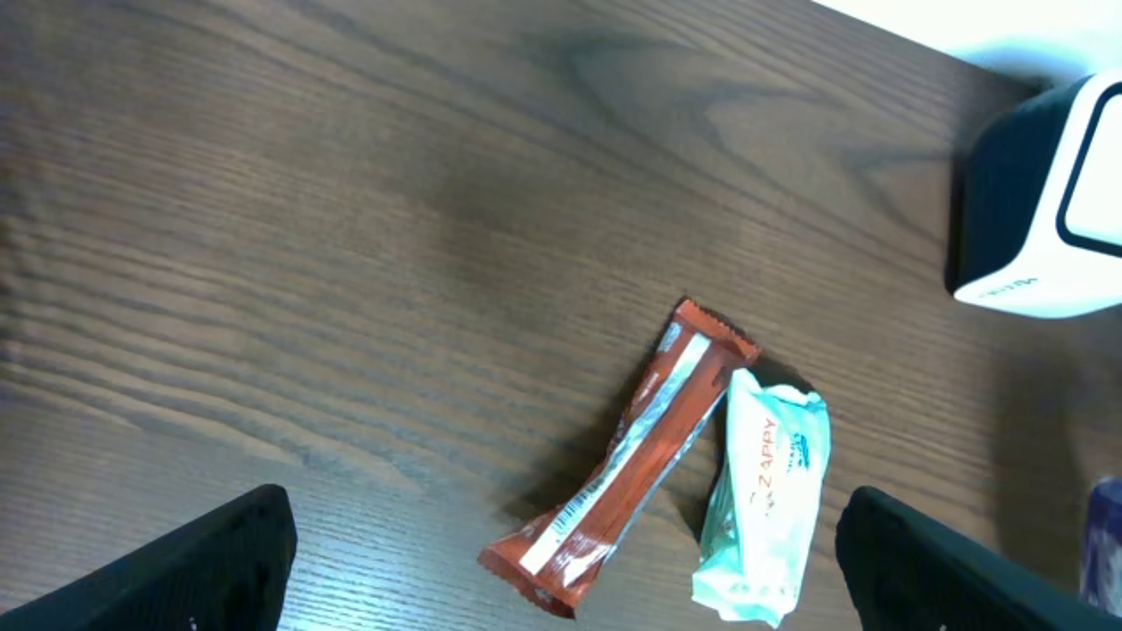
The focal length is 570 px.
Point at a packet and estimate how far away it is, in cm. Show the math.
Pixel: (761, 516)
Opposite edges: (715, 491), (818, 511)
Apparent size = √((818 - 715)² + (511 - 491)²) = 105 px
Real size ≈ 5.0 cm
Depth = focal length × real size / apparent size = 570 × 5.0 / 105 = 27.1 cm
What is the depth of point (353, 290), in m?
0.290
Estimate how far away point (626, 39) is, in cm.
33.8
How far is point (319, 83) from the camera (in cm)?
30.1
